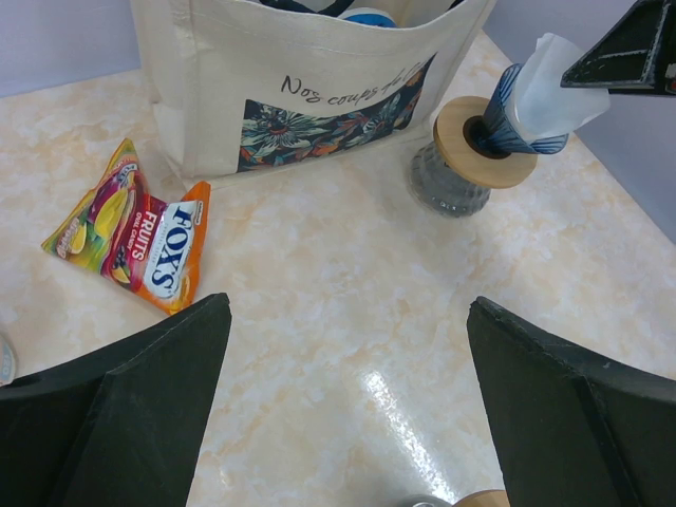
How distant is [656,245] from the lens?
0.588 m

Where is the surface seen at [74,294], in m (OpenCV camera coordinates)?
(-0.257, 0.038, 0.391)

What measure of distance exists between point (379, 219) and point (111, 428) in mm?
442

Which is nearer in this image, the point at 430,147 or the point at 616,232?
the point at 430,147

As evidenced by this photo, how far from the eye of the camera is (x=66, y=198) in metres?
0.428

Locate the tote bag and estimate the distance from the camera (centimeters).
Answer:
(297, 86), 33.3 centimeters

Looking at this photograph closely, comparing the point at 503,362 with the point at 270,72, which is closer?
the point at 503,362

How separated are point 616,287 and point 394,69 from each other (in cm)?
42.3

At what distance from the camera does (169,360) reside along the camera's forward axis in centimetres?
10.1

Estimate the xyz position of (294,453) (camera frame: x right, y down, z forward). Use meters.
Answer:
(-0.045, 0.182, 0.375)

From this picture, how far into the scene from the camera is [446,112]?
1.486ft

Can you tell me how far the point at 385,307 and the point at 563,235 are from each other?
11.26 inches

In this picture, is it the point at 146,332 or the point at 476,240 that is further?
the point at 476,240

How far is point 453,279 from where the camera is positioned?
19.28 inches

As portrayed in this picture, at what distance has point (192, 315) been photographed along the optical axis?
120 mm

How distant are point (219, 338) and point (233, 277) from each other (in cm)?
30.3

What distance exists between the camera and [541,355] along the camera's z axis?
0.301 ft

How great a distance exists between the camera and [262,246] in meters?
0.454
